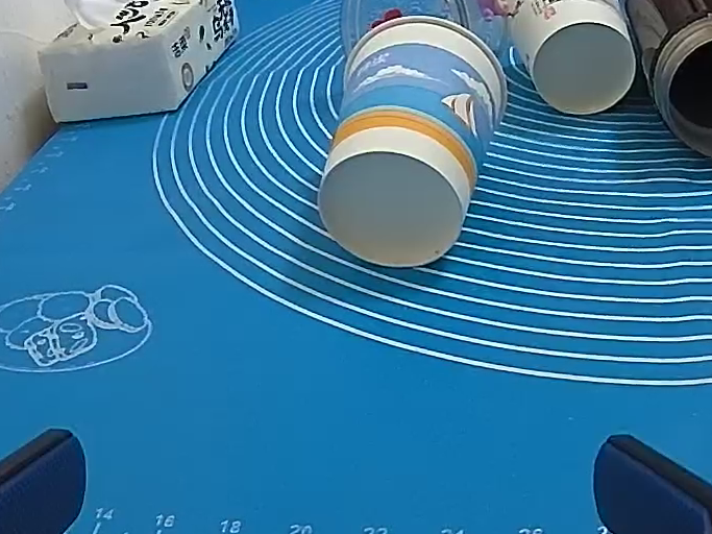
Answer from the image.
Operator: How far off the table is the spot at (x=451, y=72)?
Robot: It's 0.054 m up.
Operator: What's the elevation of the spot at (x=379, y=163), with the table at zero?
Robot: It's 0.044 m up.
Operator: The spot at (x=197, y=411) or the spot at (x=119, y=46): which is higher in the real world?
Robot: It's the spot at (x=119, y=46).
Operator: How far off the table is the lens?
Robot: The camera is at 0.161 m.
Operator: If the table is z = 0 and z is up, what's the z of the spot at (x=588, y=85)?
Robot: Its height is 0.016 m.
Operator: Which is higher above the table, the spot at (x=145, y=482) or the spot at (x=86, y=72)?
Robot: The spot at (x=86, y=72) is higher.
